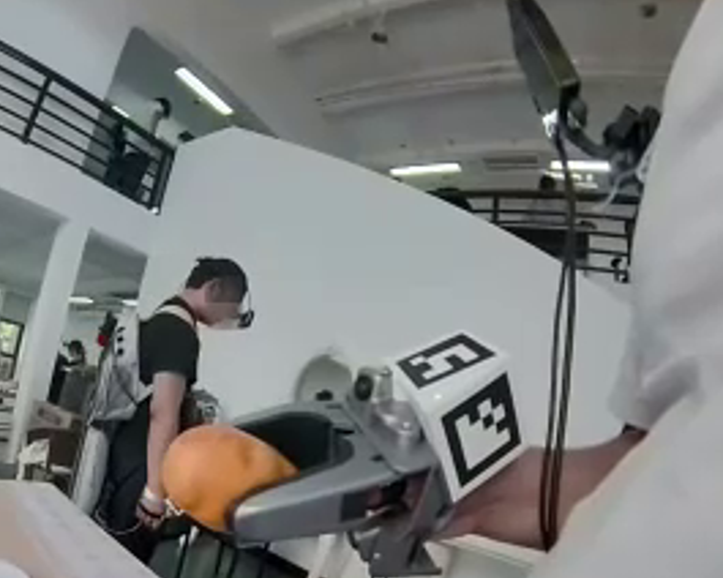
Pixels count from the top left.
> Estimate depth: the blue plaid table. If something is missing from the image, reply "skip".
skip
> Give a pixel on the food, and its distance along the optical axis in meters. If something is missing from the image, reply "skip".
[222, 473], 0.19 meters
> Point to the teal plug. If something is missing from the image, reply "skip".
skip
